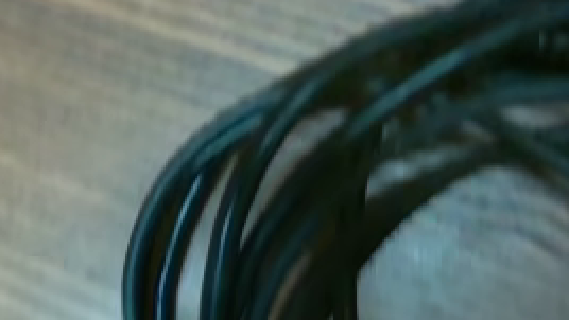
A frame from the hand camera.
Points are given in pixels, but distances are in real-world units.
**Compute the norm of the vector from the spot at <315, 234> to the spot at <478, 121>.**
~42 millimetres

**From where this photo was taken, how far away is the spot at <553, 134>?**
~154 millimetres

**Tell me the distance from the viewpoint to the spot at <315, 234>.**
~150 millimetres

